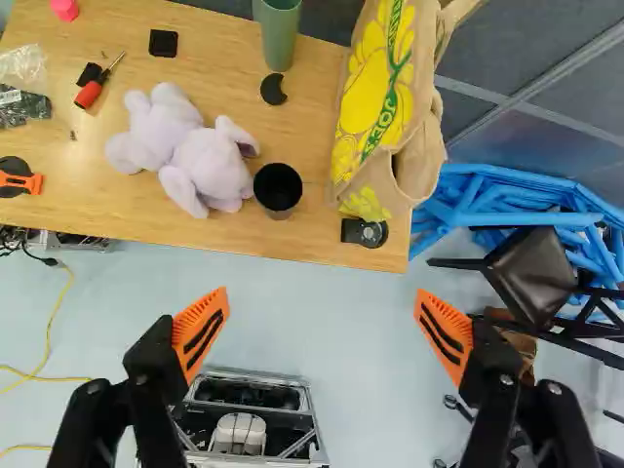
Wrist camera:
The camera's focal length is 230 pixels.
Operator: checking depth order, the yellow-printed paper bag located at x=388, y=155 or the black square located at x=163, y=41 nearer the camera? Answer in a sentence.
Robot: Checking the yellow-printed paper bag located at x=388, y=155 against the black square located at x=163, y=41, the one with less depth is the yellow-printed paper bag.
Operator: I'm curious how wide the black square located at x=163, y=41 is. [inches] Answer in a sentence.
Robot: The width of the black square located at x=163, y=41 is 2.5 inches.
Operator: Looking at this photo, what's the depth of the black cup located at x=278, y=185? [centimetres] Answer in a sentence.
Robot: Looking through the camera, the black cup located at x=278, y=185 is about 52.7 centimetres away.
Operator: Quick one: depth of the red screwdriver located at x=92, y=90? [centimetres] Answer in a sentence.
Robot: The camera sees the red screwdriver located at x=92, y=90 at a depth of 49.7 centimetres.
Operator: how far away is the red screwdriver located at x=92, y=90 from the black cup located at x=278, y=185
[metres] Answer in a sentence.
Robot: The distance from the black cup located at x=278, y=185 to the red screwdriver located at x=92, y=90 is 0.463 metres.
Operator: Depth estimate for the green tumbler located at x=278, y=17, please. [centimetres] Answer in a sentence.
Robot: From the viewpoint of this photo, the green tumbler located at x=278, y=17 is 44.7 centimetres away.
